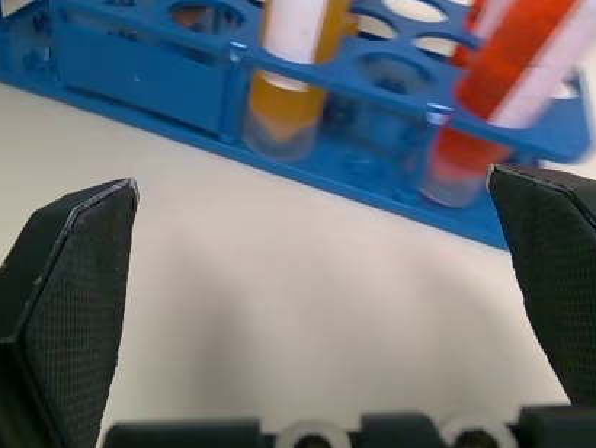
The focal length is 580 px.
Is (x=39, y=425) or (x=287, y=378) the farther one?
(x=287, y=378)

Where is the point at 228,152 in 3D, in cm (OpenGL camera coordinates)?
(-2.7, 2.8, -22.7)

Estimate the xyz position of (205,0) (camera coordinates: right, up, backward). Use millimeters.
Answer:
(-36, 86, -219)

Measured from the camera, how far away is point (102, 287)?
0.085m

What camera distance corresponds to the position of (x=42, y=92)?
22.9 cm

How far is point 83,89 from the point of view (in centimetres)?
22.5

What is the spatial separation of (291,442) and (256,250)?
143 mm

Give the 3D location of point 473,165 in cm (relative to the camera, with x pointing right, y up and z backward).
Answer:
(6.3, 2.1, -21.3)

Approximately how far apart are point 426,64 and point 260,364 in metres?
0.125

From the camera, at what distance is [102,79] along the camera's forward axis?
0.219 meters

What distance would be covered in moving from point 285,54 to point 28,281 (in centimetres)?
14.9

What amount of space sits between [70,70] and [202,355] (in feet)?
0.418

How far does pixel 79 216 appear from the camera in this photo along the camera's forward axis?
7.9cm

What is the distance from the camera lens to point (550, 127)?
205mm

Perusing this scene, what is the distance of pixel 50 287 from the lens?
6.7cm

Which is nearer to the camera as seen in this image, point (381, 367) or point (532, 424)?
point (532, 424)

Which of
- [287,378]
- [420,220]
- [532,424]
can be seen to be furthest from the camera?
[420,220]

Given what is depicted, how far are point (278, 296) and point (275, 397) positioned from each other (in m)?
0.034

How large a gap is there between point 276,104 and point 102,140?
0.227 feet

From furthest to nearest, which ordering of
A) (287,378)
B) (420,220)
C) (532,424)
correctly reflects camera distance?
(420,220), (287,378), (532,424)

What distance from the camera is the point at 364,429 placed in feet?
0.185

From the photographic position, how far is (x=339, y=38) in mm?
200
